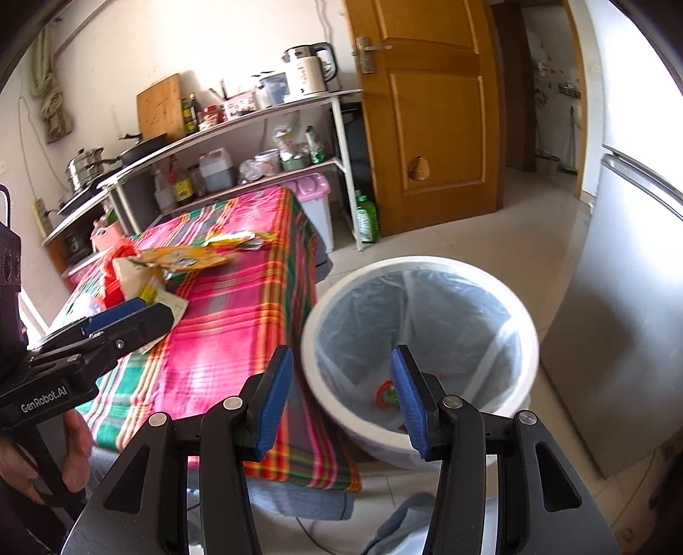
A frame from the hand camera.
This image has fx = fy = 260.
Guess how far the surface at column 159, row 203 is from the lens. (Unit: cm)
108.8 centimetres.
i need the depth for the surface at column 496, row 385
(Unit: cm)
24.2 centimetres.
How far do you reckon the surface at column 429, row 486 is from the surface at column 134, row 299 in cm?
63.5 centimetres.
Give an estimate of the distance between the surface at column 148, row 142 and the surface at column 448, row 84. (Unit: cm)
138.6 centimetres.
Work out how far the surface at column 448, row 84 is from the camera's viewpoint. (Unit: cm)
85.7 centimetres.
Camera-wise, the surface at column 429, row 486 or the surface at column 134, row 299, which is closer?
The surface at column 134, row 299.
Say the depth of the surface at column 314, row 82. (Unit: cm)
73.7 centimetres.
